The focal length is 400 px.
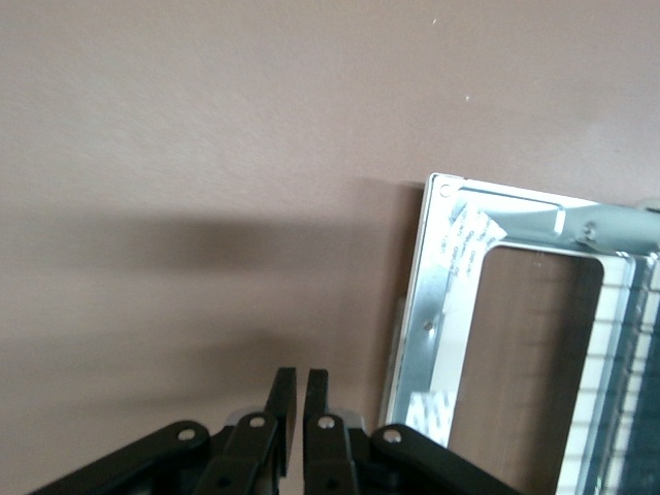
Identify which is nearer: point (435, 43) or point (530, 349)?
point (435, 43)

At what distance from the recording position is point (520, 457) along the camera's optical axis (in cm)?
30.1

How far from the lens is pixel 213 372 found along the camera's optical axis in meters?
0.229

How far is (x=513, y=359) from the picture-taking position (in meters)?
0.286

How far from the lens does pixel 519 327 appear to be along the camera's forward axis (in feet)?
0.932

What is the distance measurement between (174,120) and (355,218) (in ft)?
0.371

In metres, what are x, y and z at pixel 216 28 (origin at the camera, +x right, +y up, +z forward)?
(-0.062, 0.115, 0.206)

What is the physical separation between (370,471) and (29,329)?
195 millimetres

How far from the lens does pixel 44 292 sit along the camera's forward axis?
20.1cm

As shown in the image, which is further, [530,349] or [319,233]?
[530,349]

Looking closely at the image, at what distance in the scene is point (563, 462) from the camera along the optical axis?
0.262 m

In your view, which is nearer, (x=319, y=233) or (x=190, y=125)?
(x=190, y=125)

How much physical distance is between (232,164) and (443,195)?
0.382ft

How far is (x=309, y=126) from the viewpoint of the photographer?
0.741ft

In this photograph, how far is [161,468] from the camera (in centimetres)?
9.3

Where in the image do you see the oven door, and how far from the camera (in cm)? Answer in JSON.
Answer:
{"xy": [495, 341], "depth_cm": 28.1}

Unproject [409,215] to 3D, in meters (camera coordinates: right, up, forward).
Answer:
(0.047, 0.021, 0.250)

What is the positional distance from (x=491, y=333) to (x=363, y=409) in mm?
104
